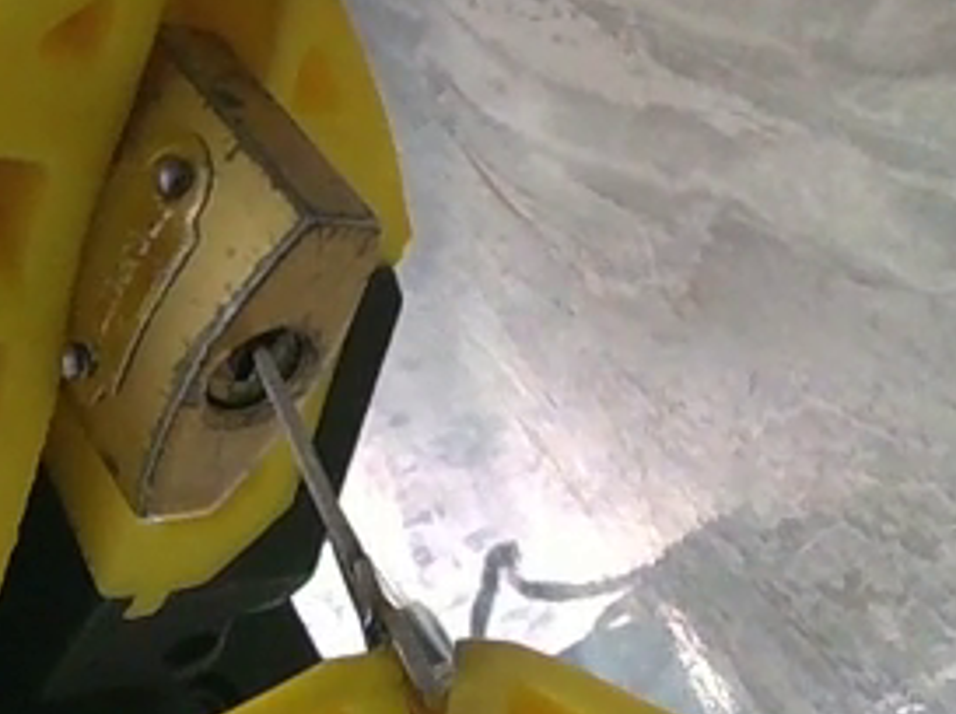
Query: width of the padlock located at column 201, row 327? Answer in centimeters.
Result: 2
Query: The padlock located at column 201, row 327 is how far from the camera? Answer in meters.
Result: 0.10
